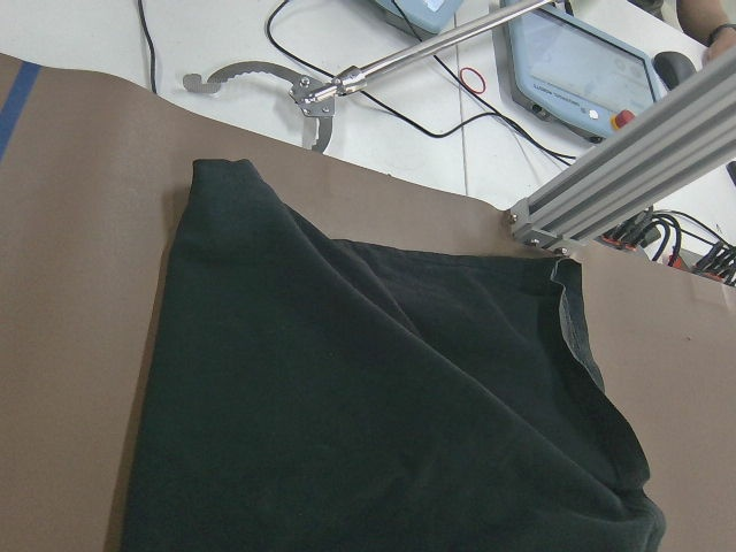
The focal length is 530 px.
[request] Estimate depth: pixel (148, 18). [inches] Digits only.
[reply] 20.2
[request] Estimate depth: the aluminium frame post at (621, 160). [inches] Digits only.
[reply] 14.4
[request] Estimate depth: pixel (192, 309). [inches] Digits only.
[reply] 12.4
